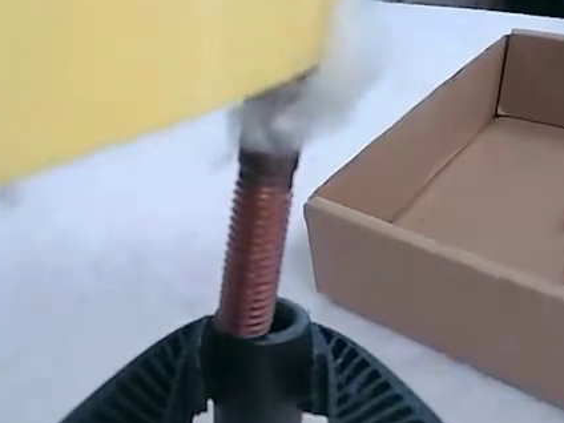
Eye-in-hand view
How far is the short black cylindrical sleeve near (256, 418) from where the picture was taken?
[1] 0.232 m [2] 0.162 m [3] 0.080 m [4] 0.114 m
[4]
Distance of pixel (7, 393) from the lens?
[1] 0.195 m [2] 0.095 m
[1]
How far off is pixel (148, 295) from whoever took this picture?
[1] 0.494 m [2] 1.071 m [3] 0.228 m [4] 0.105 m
[3]
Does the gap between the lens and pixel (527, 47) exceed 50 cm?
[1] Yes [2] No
[2]
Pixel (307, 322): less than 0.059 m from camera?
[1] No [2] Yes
[1]
